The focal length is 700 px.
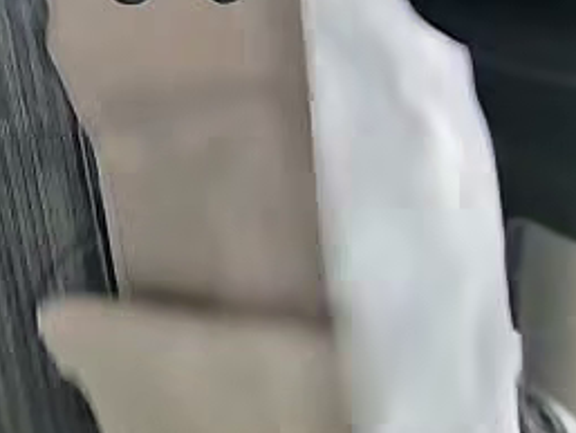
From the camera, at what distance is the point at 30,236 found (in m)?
0.62

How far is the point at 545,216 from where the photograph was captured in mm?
74

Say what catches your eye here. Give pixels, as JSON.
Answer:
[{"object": "tan bed skirt", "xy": [211, 416]}]

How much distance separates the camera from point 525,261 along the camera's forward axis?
0.08 m

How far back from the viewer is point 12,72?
59.2 cm

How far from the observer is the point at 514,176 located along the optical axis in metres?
0.07

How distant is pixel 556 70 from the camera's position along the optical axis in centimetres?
6.0

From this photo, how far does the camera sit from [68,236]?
0.65 m
